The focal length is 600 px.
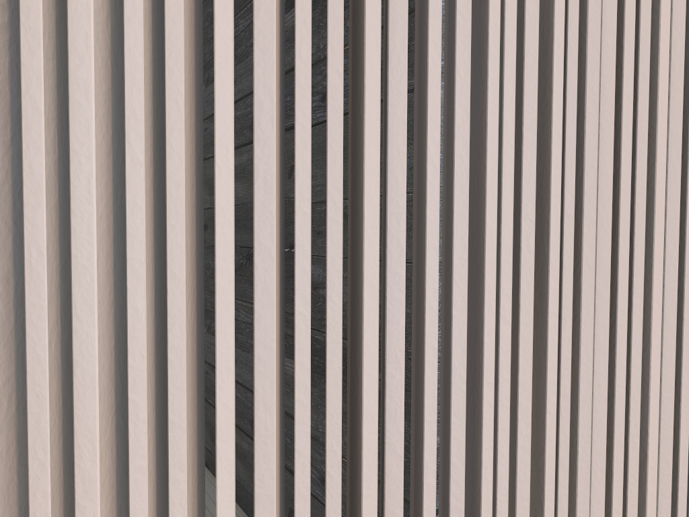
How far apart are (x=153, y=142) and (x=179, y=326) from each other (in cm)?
13

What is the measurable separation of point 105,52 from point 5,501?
0.29 m

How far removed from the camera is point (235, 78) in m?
2.11

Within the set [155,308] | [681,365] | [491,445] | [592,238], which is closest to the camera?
[155,308]

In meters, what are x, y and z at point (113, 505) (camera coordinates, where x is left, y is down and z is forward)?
(0.15, 0.17, 0.40)

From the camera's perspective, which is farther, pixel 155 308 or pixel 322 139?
pixel 322 139

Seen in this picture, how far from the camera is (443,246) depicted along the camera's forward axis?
0.57m

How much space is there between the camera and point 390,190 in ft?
1.58

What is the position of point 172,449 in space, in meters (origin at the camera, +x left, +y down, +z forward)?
(0.12, 0.13, 0.40)

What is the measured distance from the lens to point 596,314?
61 centimetres

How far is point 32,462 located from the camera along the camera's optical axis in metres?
0.36

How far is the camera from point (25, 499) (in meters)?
0.39

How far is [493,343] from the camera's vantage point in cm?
53

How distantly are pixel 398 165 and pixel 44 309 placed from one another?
277 millimetres

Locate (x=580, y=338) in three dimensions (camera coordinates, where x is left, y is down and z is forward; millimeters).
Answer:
(-239, 81, 604)

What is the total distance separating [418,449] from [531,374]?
131 millimetres

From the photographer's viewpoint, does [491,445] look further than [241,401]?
No

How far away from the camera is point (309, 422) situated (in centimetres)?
45

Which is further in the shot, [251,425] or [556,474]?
[251,425]

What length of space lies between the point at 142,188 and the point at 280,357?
0.16 m

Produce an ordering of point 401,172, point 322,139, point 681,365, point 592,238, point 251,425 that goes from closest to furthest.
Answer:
point 401,172 → point 592,238 → point 681,365 → point 322,139 → point 251,425

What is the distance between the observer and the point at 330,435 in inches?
18.2

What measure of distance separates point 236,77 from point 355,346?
1.80 m
